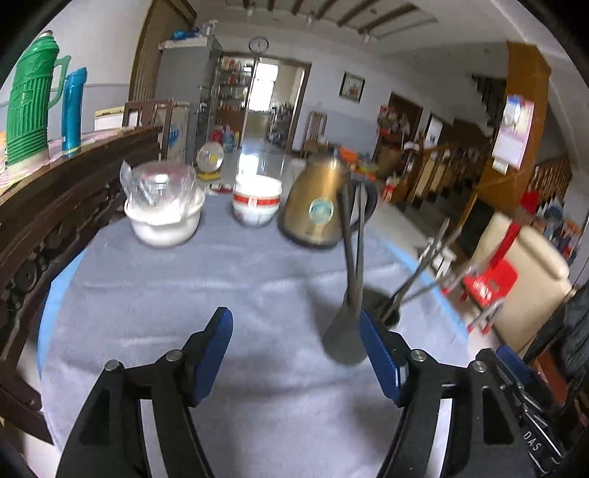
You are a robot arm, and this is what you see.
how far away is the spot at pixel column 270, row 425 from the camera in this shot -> Roughly 20.7 cm.
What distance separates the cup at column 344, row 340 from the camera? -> Roughly 27.1 cm.
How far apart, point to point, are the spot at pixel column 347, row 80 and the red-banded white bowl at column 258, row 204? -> Roughly 465.8 cm.
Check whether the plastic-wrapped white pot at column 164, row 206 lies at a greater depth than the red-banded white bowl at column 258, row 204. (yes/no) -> No.
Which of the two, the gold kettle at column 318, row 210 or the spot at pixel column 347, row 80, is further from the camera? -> The spot at pixel column 347, row 80.
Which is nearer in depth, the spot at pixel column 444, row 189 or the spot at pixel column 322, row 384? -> The spot at pixel column 322, row 384.
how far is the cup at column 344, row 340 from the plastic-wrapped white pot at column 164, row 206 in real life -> Roughly 37.3 cm.
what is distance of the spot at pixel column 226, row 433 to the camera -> Roughly 18.6 cm.
